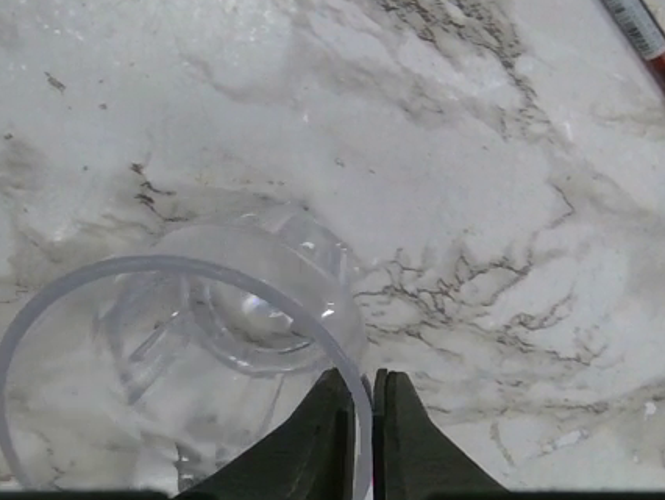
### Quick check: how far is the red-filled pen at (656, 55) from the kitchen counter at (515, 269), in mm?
92 mm

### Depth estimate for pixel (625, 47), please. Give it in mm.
219 mm

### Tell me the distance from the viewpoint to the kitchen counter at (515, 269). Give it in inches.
9.4 in

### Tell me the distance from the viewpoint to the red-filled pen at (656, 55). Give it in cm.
21.3 cm

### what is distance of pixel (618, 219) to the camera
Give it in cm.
23.7 cm

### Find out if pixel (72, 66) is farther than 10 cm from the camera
yes

